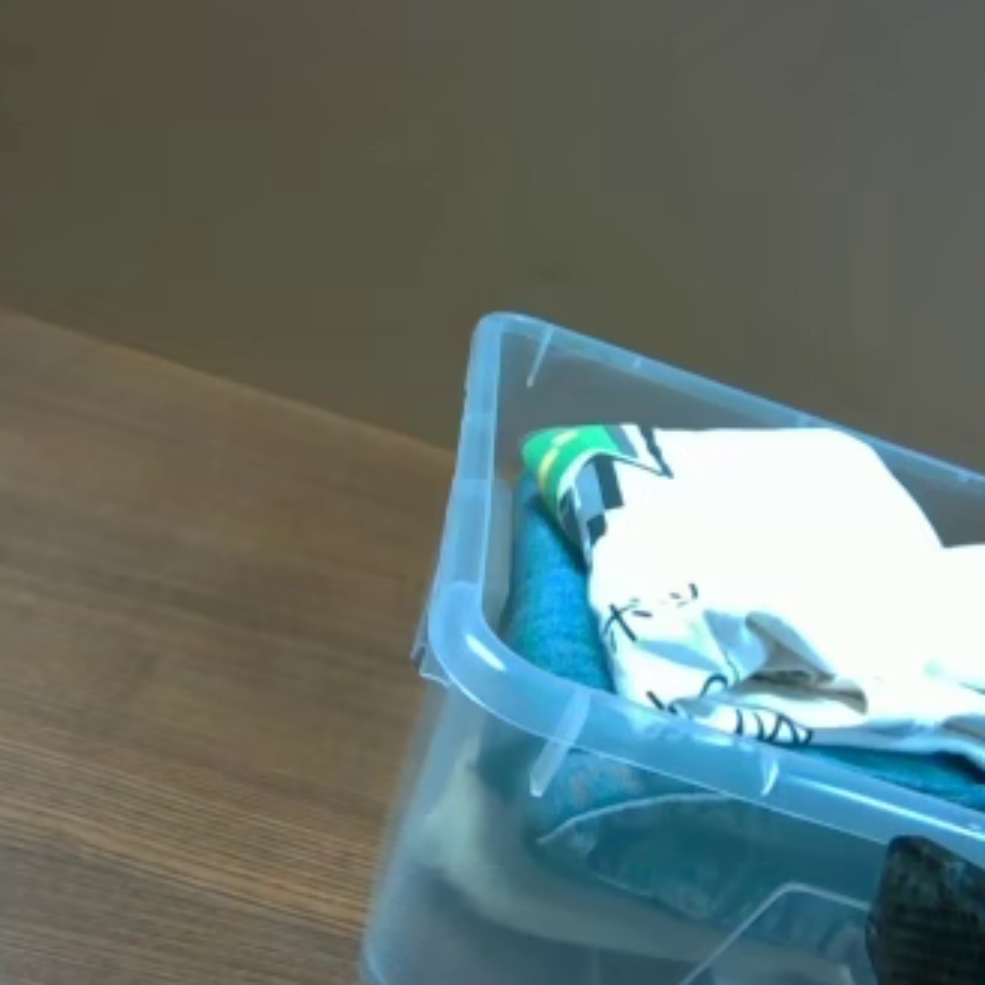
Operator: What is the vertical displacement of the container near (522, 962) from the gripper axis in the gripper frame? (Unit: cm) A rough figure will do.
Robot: Down by 14 cm
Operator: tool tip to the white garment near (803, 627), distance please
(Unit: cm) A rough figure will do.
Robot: About 17 cm
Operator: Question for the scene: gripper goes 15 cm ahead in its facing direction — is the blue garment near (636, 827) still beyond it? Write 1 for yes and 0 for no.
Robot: 0
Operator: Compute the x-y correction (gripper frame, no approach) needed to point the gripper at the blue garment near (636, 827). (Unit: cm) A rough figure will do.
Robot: Right by 5 cm / down by 8 cm
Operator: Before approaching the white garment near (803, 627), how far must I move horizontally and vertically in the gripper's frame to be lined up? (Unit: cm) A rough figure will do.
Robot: Right by 10 cm / down by 5 cm
